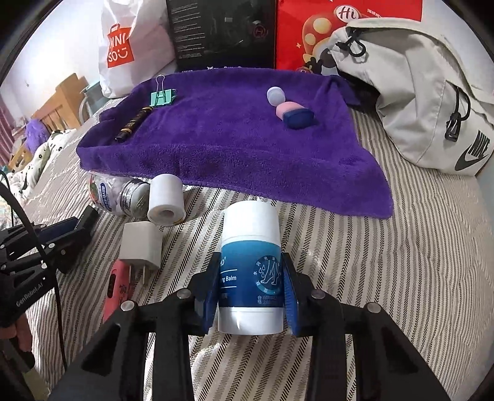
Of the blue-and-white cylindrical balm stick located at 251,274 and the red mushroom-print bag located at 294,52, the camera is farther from the red mushroom-print bag.
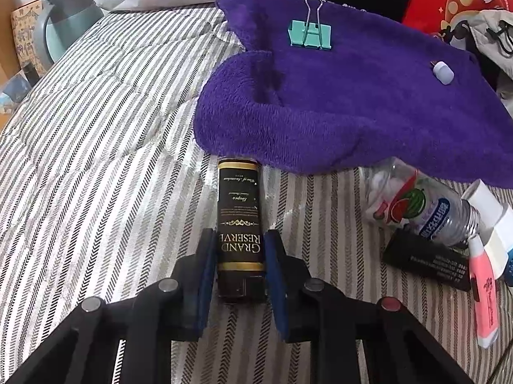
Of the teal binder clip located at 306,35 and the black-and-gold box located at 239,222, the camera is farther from the teal binder clip.
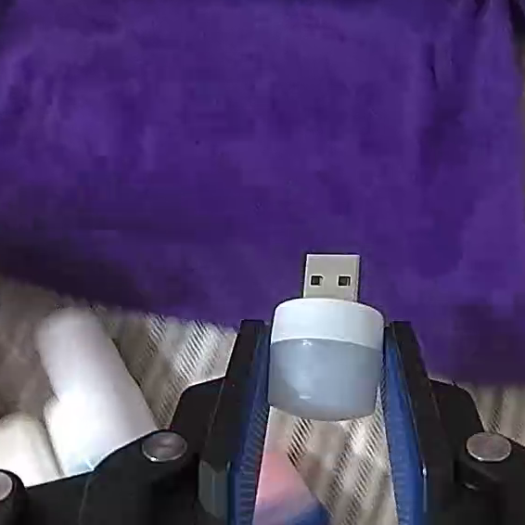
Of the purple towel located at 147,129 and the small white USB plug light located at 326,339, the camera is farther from the purple towel.
